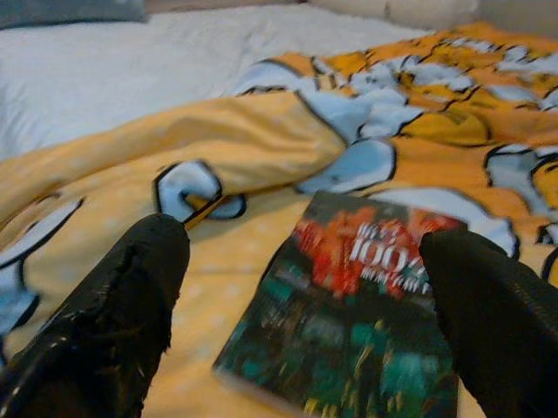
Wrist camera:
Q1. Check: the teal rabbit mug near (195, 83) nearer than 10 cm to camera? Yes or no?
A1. teal rabbit mug not found

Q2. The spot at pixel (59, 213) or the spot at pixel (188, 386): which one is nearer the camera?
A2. spot at pixel (188, 386)

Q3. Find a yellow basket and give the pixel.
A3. yellow basket not found

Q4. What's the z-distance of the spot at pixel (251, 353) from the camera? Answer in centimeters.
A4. 22.7

